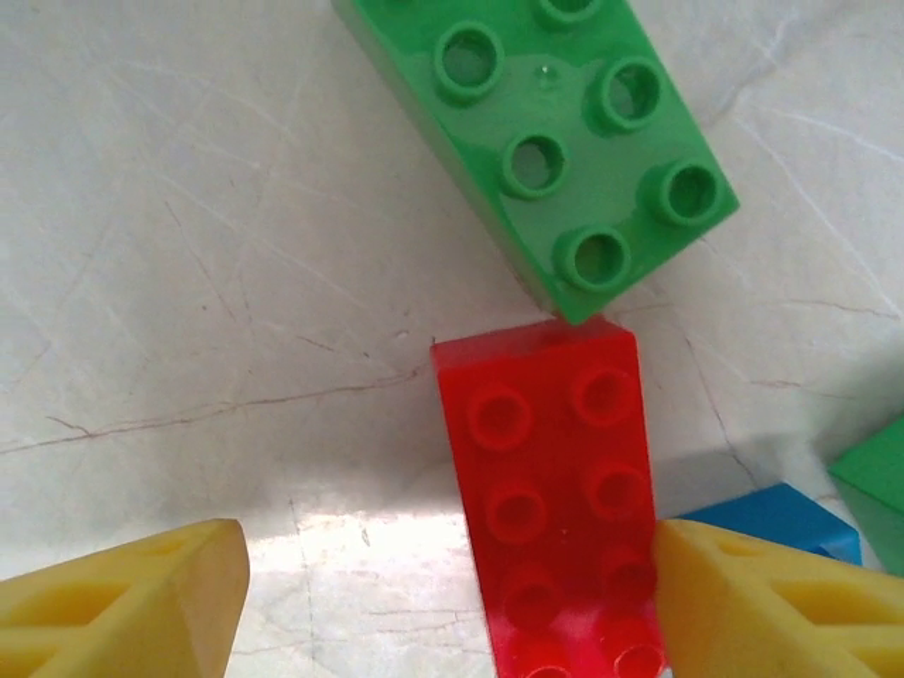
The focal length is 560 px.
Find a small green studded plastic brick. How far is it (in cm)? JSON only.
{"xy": [547, 105], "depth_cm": 7.6}
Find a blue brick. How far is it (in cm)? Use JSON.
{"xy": [777, 514], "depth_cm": 10.5}
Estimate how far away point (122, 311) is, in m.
0.10
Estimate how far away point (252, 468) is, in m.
0.10
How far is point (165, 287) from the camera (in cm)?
9.6
